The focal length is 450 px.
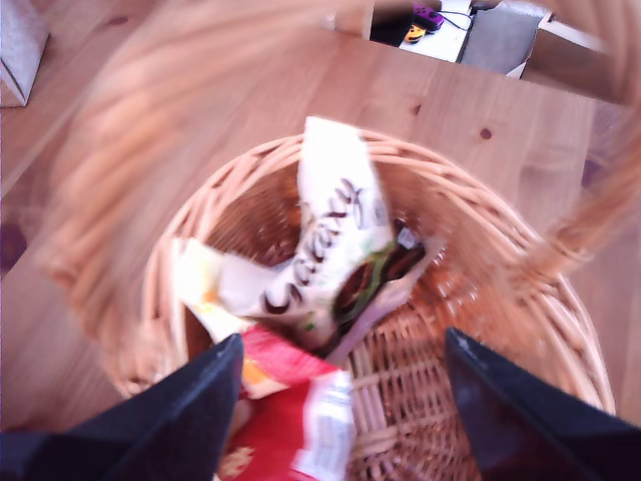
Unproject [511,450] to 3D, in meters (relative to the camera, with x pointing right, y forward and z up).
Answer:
(0.038, 0.093, -0.042)

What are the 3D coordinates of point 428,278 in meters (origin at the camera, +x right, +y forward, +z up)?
(0.062, 0.278, -0.020)

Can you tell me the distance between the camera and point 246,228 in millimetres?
238

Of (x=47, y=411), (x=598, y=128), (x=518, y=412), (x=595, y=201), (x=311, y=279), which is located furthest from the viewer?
(x=598, y=128)

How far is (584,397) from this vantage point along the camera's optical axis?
17.2cm

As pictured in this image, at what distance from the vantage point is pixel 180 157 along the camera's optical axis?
1.214 feet

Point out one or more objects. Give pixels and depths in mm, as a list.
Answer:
- dark green-and-brown pouch [377, 281]: 240 mm
- red packet [291, 422]: 181 mm

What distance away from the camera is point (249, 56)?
42.2 centimetres

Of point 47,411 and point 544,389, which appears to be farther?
point 47,411

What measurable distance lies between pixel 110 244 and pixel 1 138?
5.97 inches

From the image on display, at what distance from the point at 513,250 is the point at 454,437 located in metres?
0.117

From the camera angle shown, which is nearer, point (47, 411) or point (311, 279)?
point (311, 279)

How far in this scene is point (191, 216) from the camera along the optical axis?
20.8cm

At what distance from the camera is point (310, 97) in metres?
0.398

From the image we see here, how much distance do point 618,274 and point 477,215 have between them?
0.178m

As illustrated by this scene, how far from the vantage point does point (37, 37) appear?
1.375ft

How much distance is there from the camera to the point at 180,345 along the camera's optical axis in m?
0.183

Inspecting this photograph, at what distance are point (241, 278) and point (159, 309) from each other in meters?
0.038
